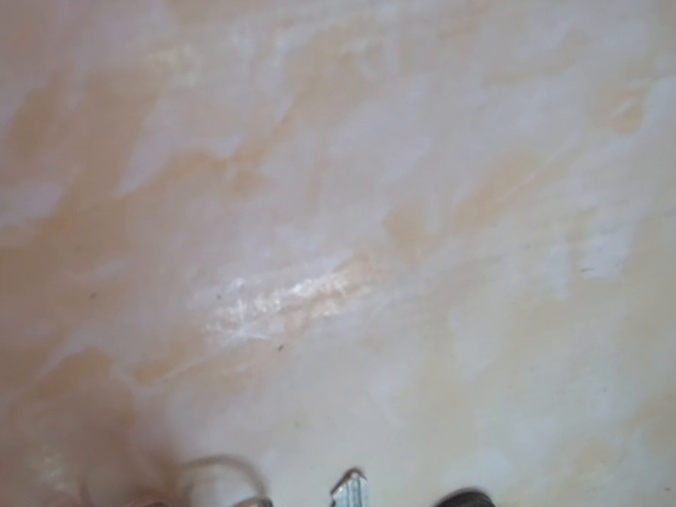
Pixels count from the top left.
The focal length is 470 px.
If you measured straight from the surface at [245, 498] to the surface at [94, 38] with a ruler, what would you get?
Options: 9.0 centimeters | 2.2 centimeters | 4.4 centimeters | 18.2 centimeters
9.0 centimeters

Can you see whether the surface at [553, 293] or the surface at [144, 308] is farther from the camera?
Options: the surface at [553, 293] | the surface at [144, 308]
the surface at [553, 293]

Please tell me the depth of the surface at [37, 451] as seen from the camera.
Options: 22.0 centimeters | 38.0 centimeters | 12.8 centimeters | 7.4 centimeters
7.4 centimeters

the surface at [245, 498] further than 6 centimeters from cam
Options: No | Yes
Yes

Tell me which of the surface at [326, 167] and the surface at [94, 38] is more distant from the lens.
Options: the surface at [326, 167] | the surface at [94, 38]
the surface at [326, 167]

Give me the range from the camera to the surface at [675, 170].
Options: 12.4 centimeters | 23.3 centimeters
12.4 centimeters

